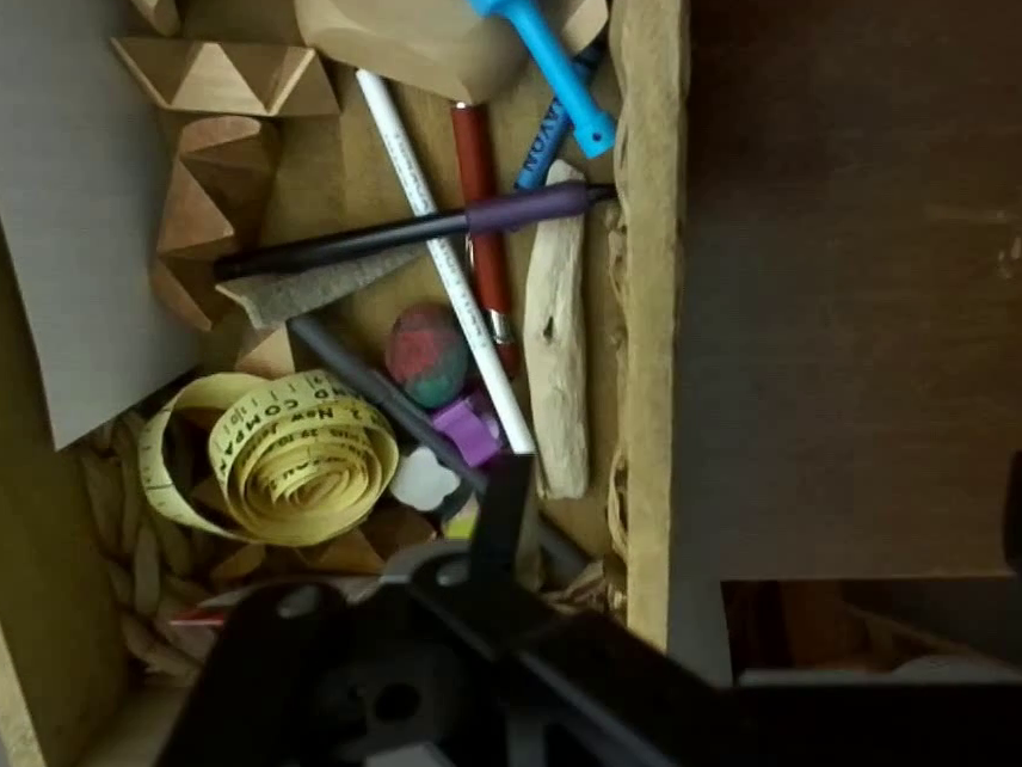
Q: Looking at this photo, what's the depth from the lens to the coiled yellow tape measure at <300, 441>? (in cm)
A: The coiled yellow tape measure at <300, 441> sits about 28.7 centimetres away.
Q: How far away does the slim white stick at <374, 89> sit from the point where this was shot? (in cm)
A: The slim white stick at <374, 89> sits about 26.9 centimetres away.
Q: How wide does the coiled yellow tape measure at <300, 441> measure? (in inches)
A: Approximately 2.2 inches.
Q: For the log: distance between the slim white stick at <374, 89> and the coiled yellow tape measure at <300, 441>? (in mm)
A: I'd say 115 millimetres.
